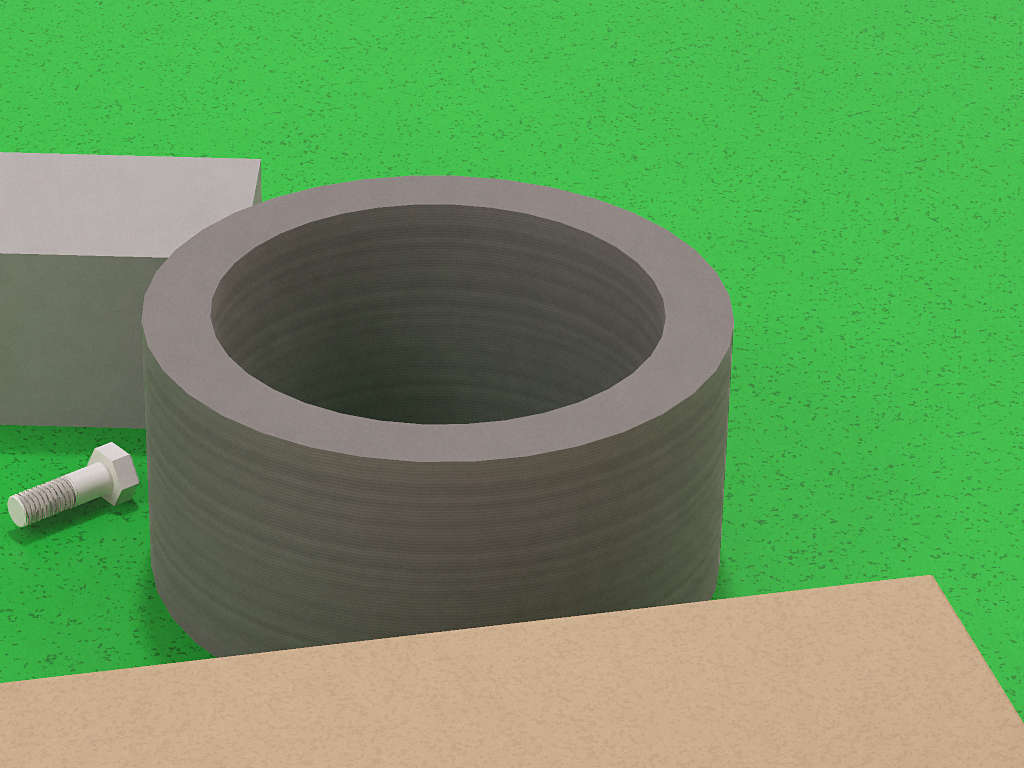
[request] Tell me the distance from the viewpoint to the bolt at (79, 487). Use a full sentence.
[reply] From the lens, the bolt at (79, 487) is about 0.604 m away.
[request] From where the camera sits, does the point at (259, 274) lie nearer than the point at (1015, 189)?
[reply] Yes.
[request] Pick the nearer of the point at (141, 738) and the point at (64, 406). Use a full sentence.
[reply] Between the point at (64, 406) and the point at (141, 738), the nearer to the camera turns out to be the point at (141, 738).
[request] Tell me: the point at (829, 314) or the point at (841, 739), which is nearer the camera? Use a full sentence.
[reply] Of the point at (829, 314) and the point at (841, 739), the one in front from the camera's view is the point at (841, 739).
